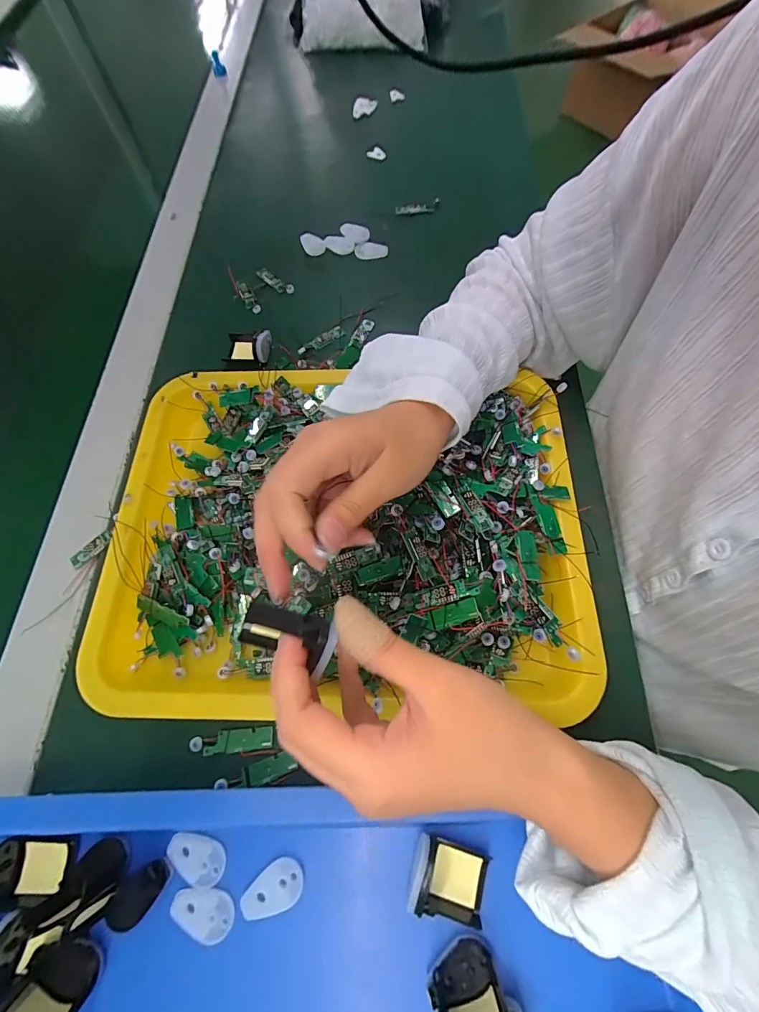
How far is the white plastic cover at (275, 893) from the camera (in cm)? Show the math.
Opposite edges: (245, 920), (300, 864)
Actual size ≈ 4.4 cm
Size in pixels = √((300 - 245)² + (920 - 864)²) = 78 px
Focal length ≈ 400 px
Distance from the camera = focal length · actual size / size in pixels = 400 · 4.4 / 78 = 22.6 cm
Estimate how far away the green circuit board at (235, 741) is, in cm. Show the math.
Opposite edges: (202, 746), (276, 739)
Actual size ≈ 4.7 cm
Size in pixels = √((276 - 202)² + (746 - 739)²) = 74 px
Distance from the camera = focal length · actual size / size in pixels = 400 · 4.7 / 74 = 25.4 cm
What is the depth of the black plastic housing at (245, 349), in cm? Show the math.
Opposite edges: (229, 348), (272, 348)
Actual size ≈ 4.1 cm
Size in pixels = 272 - 229 = 43 px
Distance from the camera = focal length · actual size / size in pixels = 400 · 4.1 / 43 = 38.1 cm
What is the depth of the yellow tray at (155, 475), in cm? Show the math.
Opposite edges: (77, 652), (606, 655)
Actual size ≈ 38.4 cm
Size in pixels = √((606 - 77)² + (655 - 652)²) = 529 px
Distance from the camera = focal length · actual size / size in pixels = 400 · 38.4 / 529 = 29.0 cm
